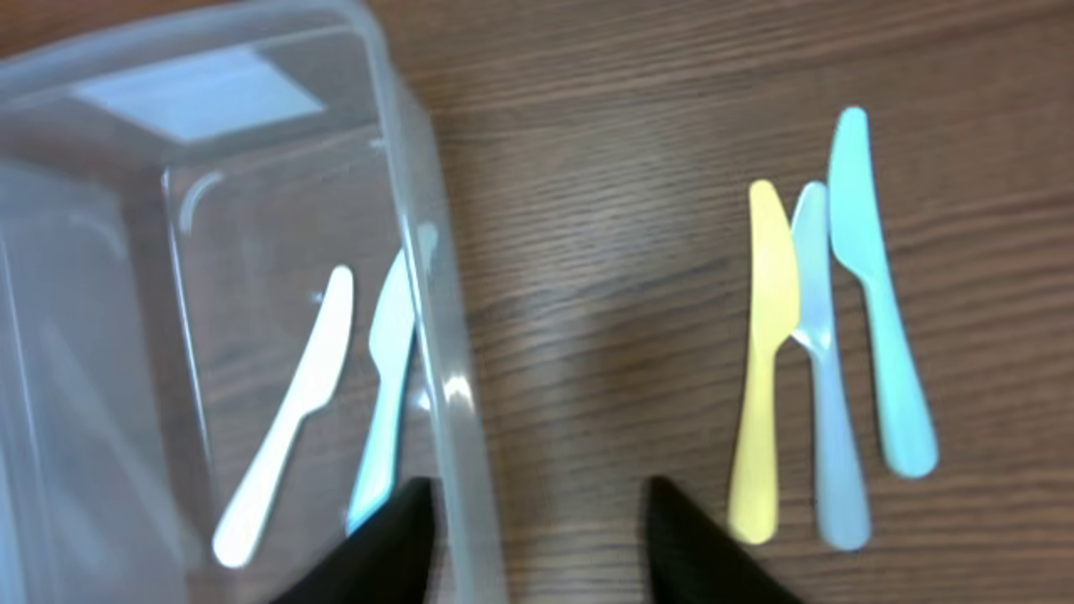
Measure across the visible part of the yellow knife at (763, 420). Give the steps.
True size ≈ 17.0 cm
Edge pixels: (755, 543), (779, 198)
Size in the image = √((779 − 755)² + (543 − 198)²) = 346 px
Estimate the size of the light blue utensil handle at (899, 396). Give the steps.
True size ≈ 9.5 cm
Edge pixels: (876, 278), (916, 477)
Size in the image = √((916 − 876)² + (477 − 278)²) = 203 px
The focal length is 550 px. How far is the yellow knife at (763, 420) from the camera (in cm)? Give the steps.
Depth = focal length × true size ÷ size in the image = 550 × 17.0 ÷ 346 = 27.0 cm
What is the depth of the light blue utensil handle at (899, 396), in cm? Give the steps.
Depth = focal length × true size ÷ size in the image = 550 × 9.5 ÷ 203 = 25.7 cm
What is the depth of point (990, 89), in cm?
24.8
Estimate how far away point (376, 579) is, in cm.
6.4
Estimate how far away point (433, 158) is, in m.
0.283
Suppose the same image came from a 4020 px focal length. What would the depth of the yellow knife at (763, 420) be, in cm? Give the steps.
Depth = focal length × true size ÷ size in the image = 4020 × 17.0 ÷ 346 = 197.5 cm
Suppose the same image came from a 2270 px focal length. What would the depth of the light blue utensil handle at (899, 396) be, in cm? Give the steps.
Depth = focal length × true size ÷ size in the image = 2270 × 9.5 ÷ 203 = 106.2 cm
